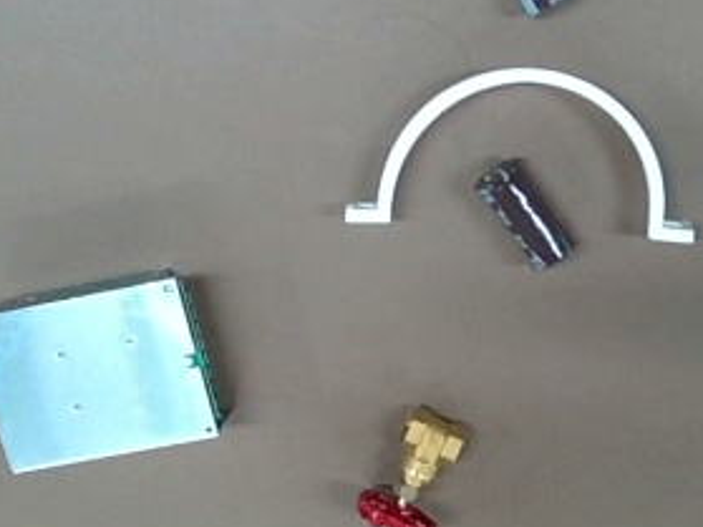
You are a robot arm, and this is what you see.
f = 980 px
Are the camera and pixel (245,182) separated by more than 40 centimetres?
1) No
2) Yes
2
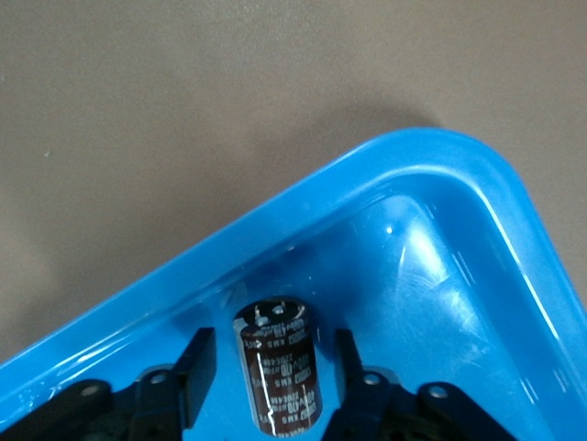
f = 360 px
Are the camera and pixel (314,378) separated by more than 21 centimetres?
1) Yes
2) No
2
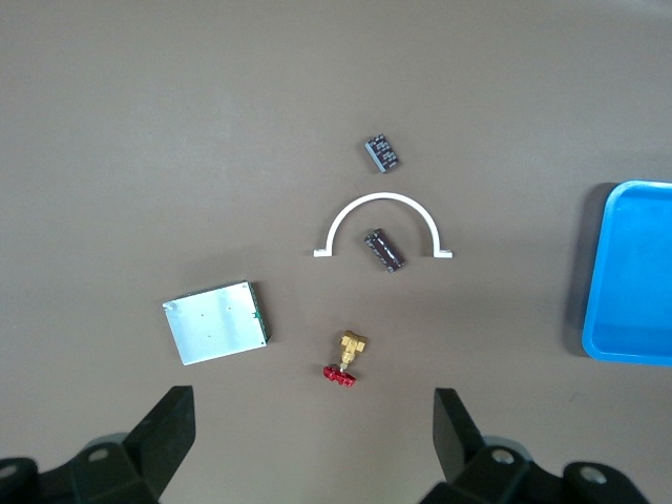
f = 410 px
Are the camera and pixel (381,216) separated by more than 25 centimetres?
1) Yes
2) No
1
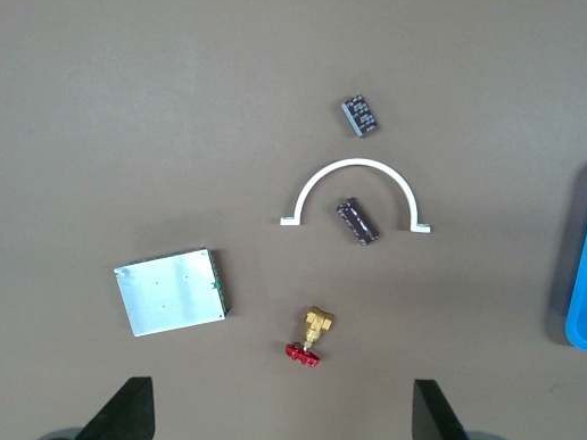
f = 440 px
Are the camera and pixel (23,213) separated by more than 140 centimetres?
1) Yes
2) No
2
